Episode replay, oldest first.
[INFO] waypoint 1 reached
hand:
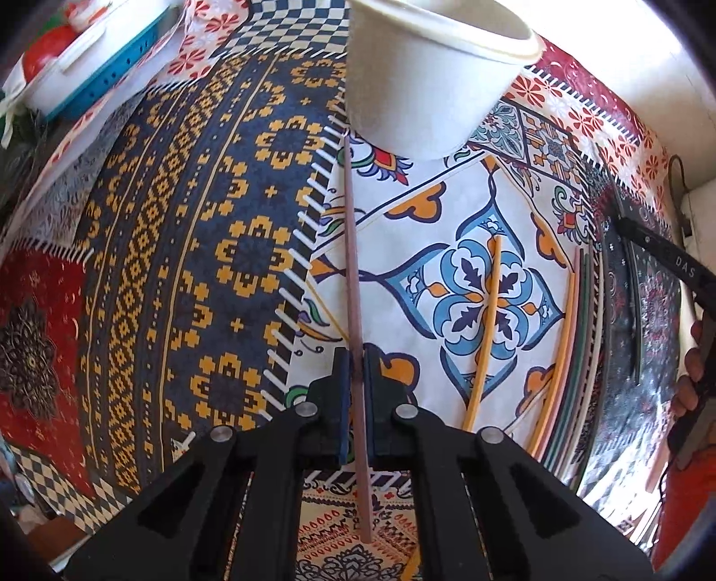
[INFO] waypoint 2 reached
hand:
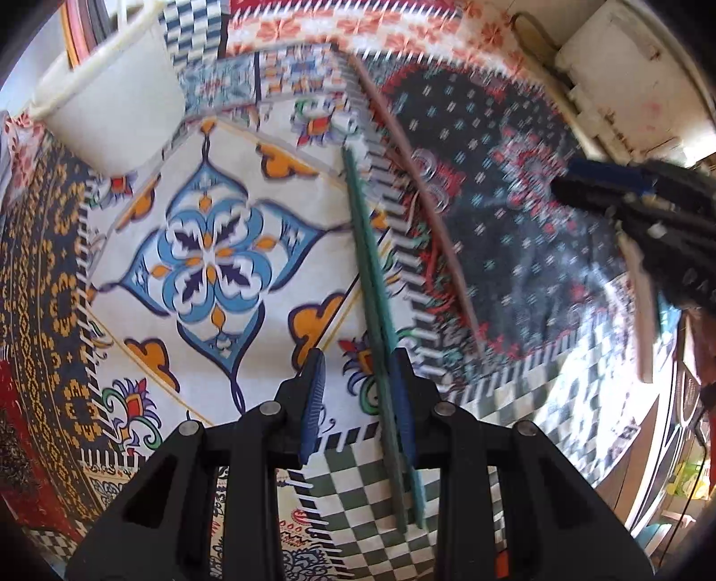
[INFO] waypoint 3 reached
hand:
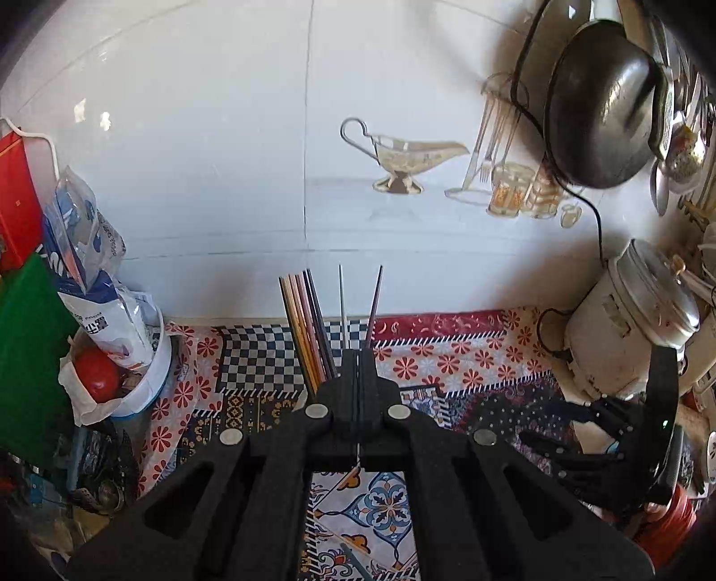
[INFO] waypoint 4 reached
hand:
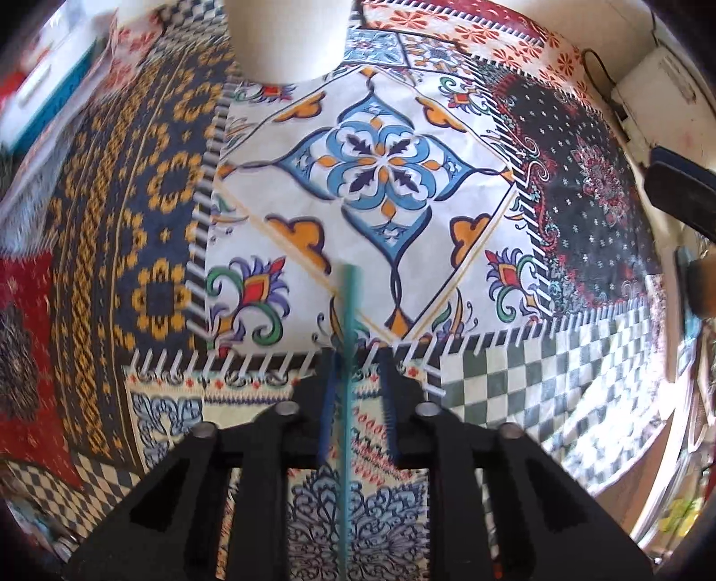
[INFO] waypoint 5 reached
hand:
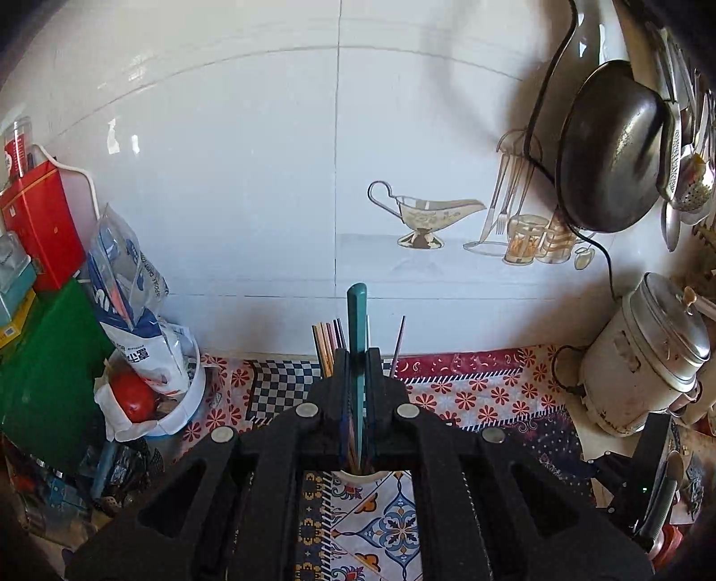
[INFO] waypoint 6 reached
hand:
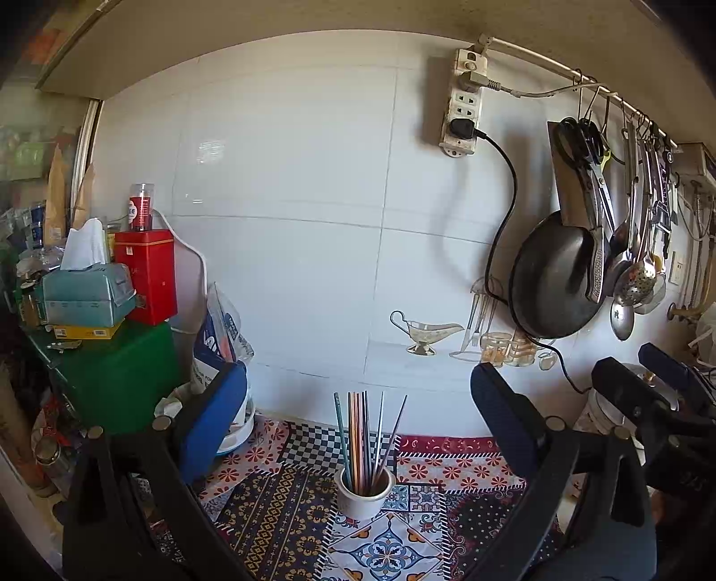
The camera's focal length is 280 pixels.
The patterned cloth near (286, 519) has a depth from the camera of 13.3 inches.
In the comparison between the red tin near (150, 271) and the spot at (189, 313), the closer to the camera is the red tin near (150, 271).
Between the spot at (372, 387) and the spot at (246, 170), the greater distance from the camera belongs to the spot at (372, 387).
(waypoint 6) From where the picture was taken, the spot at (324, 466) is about 18.8 inches away.
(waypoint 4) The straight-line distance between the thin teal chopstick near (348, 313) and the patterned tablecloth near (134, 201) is 6.0 inches.
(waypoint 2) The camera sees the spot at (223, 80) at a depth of 5.6 inches.
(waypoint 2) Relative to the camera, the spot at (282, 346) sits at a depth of 5.0 inches.
